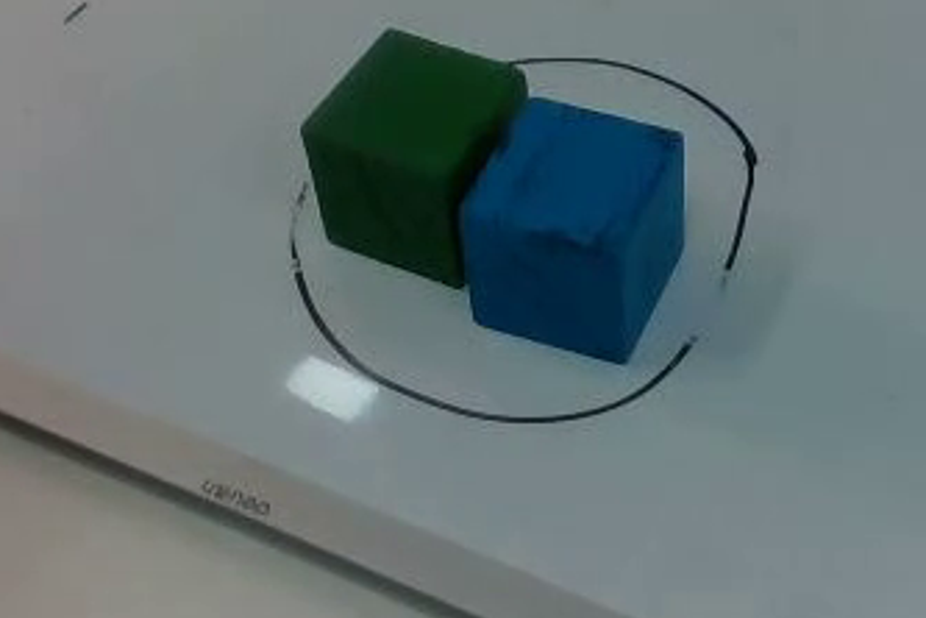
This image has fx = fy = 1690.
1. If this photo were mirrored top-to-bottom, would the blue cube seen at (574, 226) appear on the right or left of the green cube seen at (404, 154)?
right
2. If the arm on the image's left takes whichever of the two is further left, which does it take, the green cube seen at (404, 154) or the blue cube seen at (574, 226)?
the green cube
